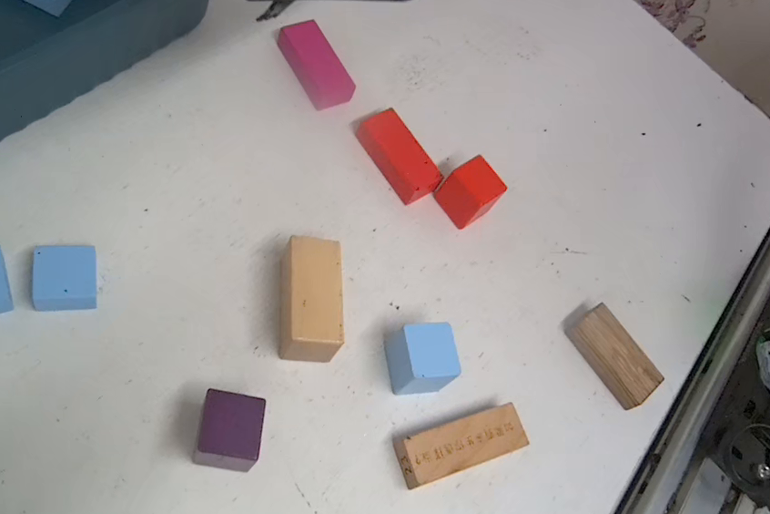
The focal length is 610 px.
Would shifting the neighbour cube at (232,420) a little to the left in the picture bring it closer to the small matte sky-blue cube at (420,348) there? Format: JSON Answer: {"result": "no"}
If the photo were rotated 180 degrees, which side of the small matte sky-blue cube at (420,348) would the neighbour cube at (232,420) be on, right or left? Format: JSON Answer: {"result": "right"}
